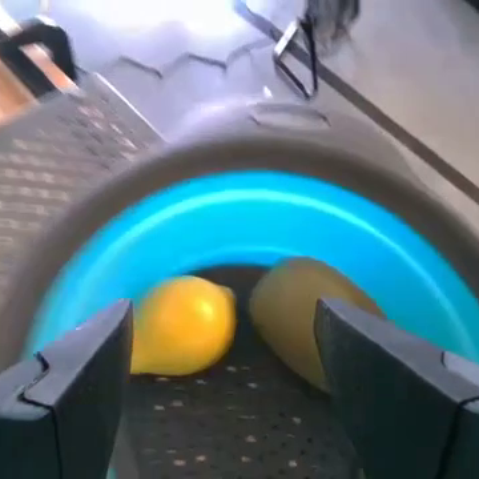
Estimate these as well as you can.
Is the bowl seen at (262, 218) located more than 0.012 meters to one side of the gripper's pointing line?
yes
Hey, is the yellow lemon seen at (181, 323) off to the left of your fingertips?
yes
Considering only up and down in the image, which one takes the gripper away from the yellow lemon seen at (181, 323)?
up
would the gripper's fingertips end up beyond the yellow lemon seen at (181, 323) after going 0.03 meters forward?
no
